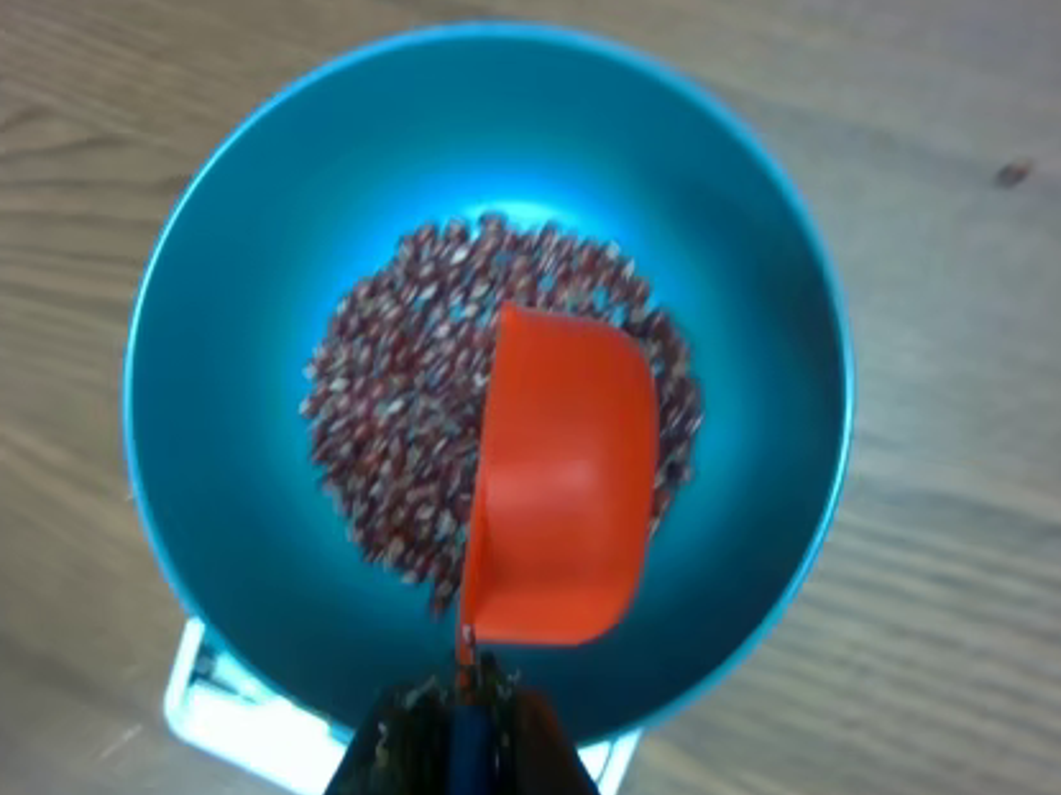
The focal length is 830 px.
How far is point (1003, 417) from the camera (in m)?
0.263
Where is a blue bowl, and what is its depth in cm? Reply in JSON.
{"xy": [515, 118], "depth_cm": 21.6}
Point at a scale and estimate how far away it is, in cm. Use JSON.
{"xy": [231, 714], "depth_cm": 28.1}
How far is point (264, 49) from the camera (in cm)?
30.8
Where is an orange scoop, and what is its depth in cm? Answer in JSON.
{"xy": [566, 440], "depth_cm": 13.2}
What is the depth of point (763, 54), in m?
0.280
